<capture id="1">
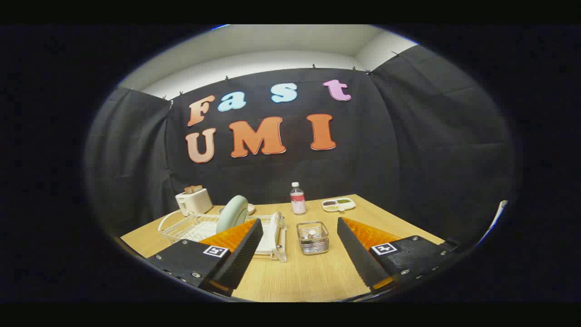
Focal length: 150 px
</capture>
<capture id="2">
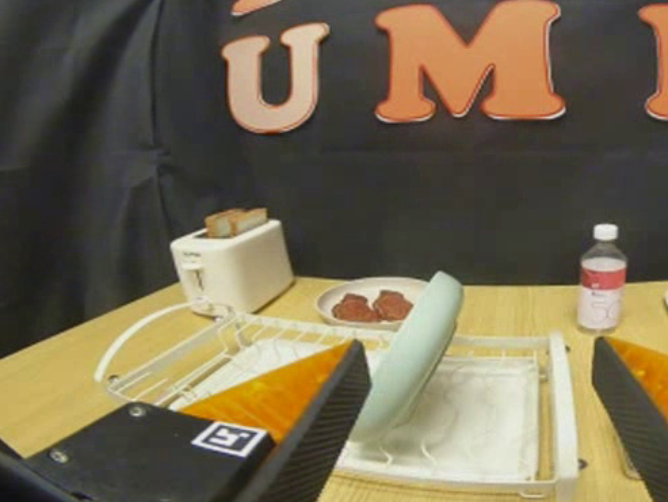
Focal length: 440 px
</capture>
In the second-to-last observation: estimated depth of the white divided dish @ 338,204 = 687 millimeters
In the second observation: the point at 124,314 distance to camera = 721 millimeters
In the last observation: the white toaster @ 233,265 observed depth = 675 millimeters
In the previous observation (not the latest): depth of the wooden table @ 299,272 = 259 millimeters
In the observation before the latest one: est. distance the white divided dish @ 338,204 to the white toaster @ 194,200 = 724 millimeters
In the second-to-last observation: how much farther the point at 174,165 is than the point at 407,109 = 196 millimeters
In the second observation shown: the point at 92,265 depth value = 1029 millimeters
